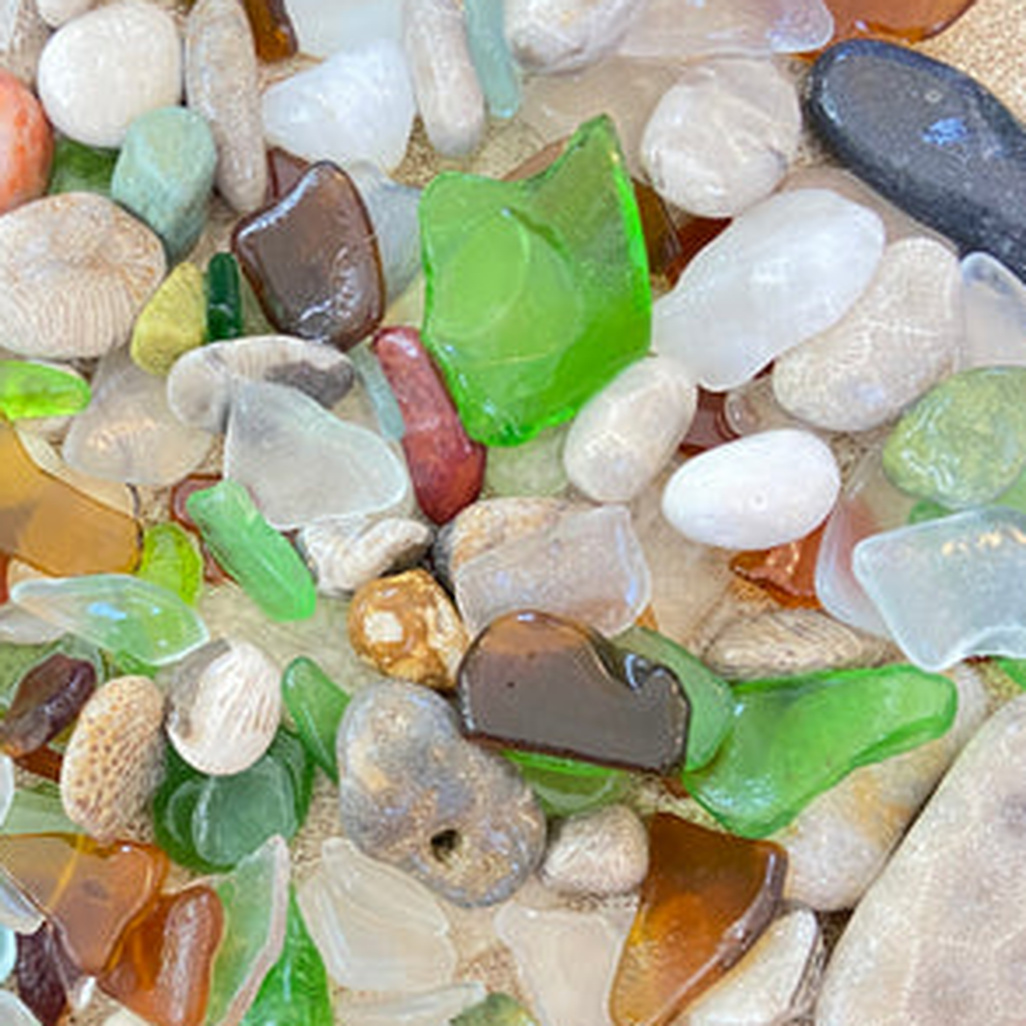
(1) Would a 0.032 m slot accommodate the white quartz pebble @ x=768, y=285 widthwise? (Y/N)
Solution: Y
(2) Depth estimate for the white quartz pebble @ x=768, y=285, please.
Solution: 0.329 m or so.
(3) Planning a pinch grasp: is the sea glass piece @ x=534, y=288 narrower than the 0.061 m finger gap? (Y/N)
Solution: Y
